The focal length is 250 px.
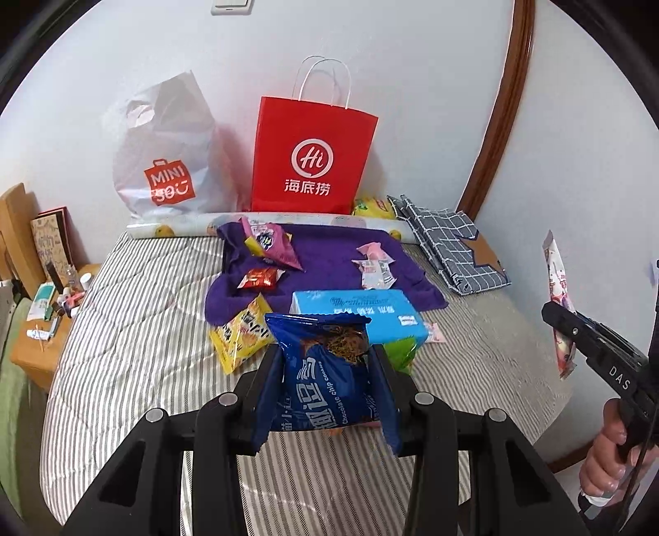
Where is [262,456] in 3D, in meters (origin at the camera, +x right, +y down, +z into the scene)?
(-0.059, 0.161, 0.196)

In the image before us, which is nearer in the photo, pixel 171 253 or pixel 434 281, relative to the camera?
pixel 171 253

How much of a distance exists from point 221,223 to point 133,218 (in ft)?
0.66

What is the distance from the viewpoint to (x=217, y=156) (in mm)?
397

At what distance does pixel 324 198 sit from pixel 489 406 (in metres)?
0.50

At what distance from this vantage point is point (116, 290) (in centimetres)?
29.9

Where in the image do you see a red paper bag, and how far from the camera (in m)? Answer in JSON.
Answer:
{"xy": [312, 161], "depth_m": 0.467}

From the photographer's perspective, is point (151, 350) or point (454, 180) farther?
point (454, 180)

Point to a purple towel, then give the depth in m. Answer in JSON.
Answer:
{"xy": [329, 247], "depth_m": 0.490}

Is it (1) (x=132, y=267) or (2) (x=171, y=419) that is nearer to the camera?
(2) (x=171, y=419)

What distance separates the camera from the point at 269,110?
37.5 cm

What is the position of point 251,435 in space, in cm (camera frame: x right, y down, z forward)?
(-2.2, 4.4, 6.4)

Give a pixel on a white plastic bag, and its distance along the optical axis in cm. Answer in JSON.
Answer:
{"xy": [164, 156], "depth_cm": 33.2}

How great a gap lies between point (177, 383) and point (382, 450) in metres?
0.23

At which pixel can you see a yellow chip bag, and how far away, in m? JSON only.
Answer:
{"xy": [241, 334], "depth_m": 0.259}

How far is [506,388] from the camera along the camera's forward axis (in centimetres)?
30.7

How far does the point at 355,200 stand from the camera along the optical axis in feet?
1.98

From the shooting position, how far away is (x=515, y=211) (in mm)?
584

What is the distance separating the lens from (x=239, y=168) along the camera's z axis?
530 mm

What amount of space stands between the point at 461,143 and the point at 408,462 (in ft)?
2.66

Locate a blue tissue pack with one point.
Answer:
(363, 309)

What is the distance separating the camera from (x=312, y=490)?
0.585ft

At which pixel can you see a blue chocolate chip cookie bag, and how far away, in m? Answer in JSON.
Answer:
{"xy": [325, 383], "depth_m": 0.104}
